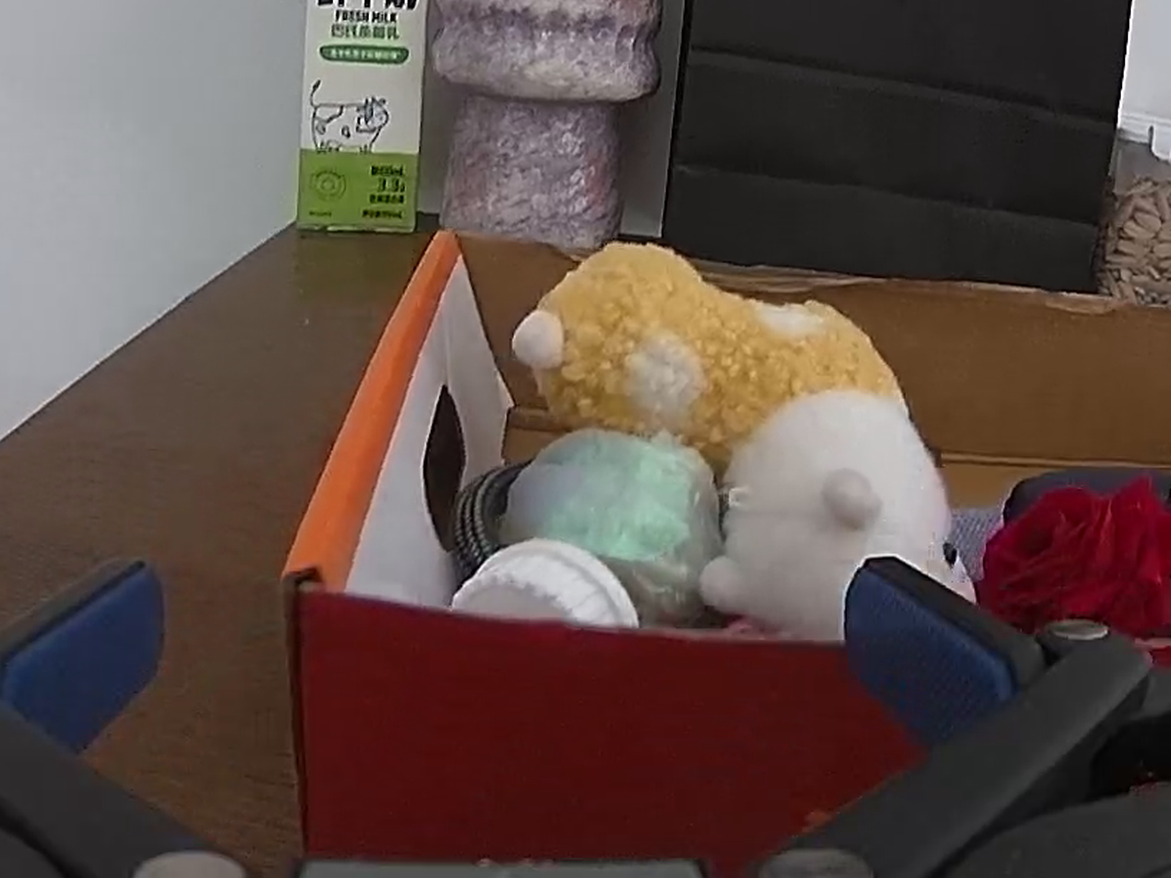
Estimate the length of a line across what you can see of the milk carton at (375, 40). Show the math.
Physical size ~ 7.0 cm
Endpoints: (304, 38), (425, 43)
Size in the image = sqrt((425 - 304)**2 + (43 - 38)**2) = 121 px
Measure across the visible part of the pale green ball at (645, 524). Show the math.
Physical size ~ 4.9 cm
Endpoints: (531, 461), (710, 560)
Size in the image = sqrt((710 - 531)**2 + (560 - 461)**2) = 205 px
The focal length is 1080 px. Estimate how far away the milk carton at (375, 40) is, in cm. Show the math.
Depth = focal length * physical size / size in the image = 1080 * 7.0 / 121 = 62.5 cm
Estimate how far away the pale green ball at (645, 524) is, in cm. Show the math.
Depth = focal length * physical size / size in the image = 1080 * 4.9 / 205 = 25.8 cm
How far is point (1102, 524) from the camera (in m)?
0.211
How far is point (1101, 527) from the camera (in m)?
0.210
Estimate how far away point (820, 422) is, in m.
0.242
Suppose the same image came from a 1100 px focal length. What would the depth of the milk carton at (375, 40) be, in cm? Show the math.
Depth = focal length * physical size / size in the image = 1100 * 7.0 / 121 = 63.6 cm
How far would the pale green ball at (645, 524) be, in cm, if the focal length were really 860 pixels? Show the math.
Depth = focal length * physical size / size in the image = 860 * 4.9 / 205 = 20.6 cm
